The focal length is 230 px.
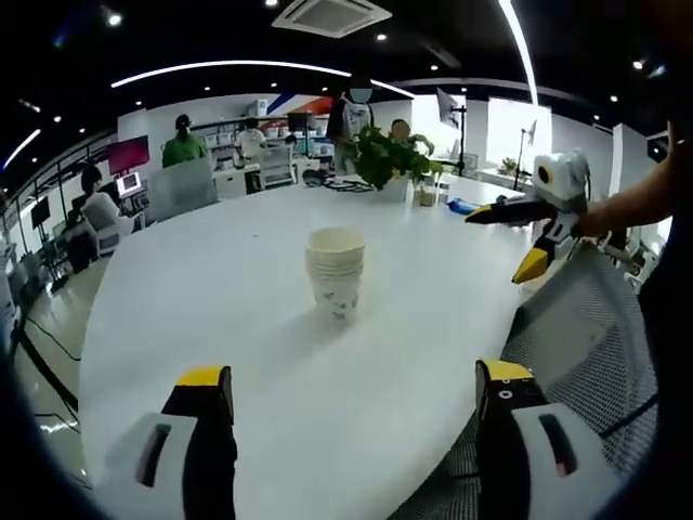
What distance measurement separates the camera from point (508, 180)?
2.720 meters

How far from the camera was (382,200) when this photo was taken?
2.936 feet

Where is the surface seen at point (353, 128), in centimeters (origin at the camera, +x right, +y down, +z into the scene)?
(1.1, -102.9, 159.3)

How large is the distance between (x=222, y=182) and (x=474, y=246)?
9.232 feet

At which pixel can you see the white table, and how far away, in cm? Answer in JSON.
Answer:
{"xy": [195, 282], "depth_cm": 39.0}

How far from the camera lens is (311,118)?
3.701 metres

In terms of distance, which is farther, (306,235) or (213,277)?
(306,235)

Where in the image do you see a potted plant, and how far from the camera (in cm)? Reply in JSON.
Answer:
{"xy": [391, 161], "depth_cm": 78.2}

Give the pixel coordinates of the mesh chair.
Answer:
[573, 337]

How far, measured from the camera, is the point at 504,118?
12.521 feet

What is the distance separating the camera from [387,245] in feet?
1.743

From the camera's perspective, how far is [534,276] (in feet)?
0.639

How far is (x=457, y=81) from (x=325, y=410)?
6.019 m

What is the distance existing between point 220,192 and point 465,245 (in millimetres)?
2793

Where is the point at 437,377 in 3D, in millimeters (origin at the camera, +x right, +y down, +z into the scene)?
(100, 137, 227)

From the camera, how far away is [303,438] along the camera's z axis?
0.167 metres

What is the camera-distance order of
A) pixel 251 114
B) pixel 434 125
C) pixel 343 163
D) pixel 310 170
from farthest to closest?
pixel 434 125 → pixel 251 114 → pixel 343 163 → pixel 310 170

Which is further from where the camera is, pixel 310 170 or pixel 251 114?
pixel 251 114

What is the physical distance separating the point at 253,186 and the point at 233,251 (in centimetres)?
279.2

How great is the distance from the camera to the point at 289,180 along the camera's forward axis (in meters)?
3.001
